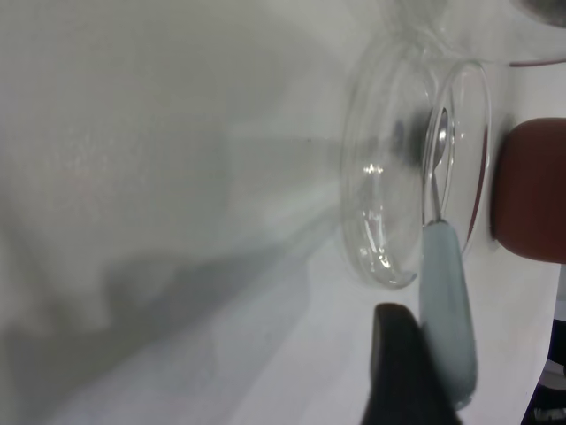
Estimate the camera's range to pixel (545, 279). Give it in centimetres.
63.2 cm
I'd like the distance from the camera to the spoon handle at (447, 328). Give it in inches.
4.1 in
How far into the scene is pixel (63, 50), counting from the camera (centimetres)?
8.7 cm
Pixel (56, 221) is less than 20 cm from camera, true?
yep
